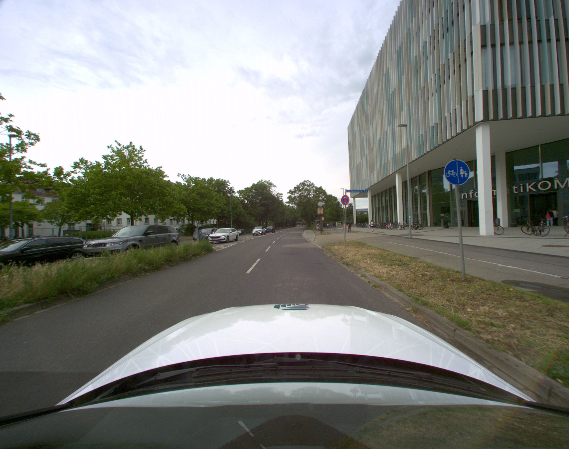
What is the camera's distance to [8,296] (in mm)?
4300

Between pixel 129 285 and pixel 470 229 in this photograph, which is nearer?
pixel 129 285

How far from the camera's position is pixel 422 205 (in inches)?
1257

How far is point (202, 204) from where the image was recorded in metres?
38.1

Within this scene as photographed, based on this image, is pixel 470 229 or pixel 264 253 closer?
pixel 264 253

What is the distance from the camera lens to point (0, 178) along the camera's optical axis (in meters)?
15.5

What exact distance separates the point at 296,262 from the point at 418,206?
3135 centimetres

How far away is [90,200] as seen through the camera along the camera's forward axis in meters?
24.9

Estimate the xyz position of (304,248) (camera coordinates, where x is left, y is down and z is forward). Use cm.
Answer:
(-112, 175, 1475)

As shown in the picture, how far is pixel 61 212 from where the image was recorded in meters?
29.2

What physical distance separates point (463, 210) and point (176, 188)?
43042mm

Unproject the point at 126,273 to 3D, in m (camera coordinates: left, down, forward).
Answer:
(4.88, 1.48, 6.41)

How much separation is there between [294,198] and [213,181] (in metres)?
27.3

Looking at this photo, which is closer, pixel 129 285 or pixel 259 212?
pixel 129 285

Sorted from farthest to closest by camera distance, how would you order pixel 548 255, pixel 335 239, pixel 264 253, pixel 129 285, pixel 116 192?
pixel 116 192 > pixel 335 239 > pixel 264 253 > pixel 548 255 > pixel 129 285

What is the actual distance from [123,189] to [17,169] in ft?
31.6

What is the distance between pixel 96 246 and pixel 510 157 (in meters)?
36.3

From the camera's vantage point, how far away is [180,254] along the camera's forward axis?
9.44 meters

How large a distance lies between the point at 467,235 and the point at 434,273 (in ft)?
47.5

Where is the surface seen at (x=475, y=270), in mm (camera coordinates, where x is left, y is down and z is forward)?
(-5165, 1302, 5885)

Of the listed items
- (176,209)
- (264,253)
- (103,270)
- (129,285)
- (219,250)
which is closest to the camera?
(103,270)

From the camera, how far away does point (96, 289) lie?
5.08 metres

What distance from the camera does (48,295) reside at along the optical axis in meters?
4.32
